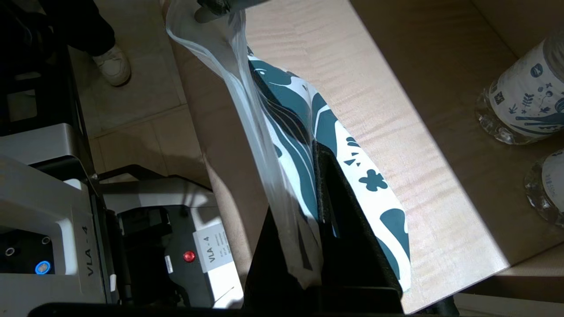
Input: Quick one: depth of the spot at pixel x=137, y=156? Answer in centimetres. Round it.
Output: 106
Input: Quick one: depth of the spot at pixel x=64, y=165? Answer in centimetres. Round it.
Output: 37
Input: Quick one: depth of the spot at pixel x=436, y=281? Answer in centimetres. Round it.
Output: 22
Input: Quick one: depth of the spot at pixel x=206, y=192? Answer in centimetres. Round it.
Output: 75
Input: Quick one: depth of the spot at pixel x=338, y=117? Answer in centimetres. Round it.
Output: 27
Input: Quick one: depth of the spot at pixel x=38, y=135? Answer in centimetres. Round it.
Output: 38
